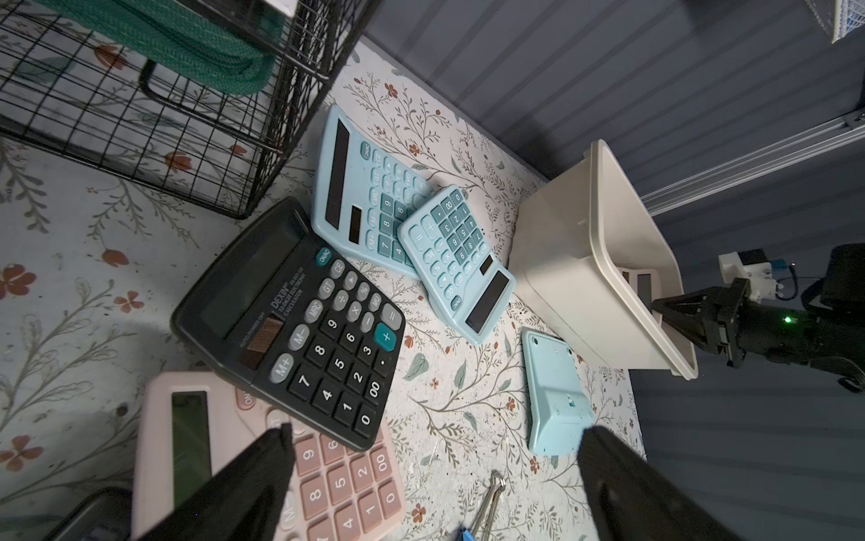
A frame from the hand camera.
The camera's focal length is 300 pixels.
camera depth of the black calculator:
20.6 centimetres
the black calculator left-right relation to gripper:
left
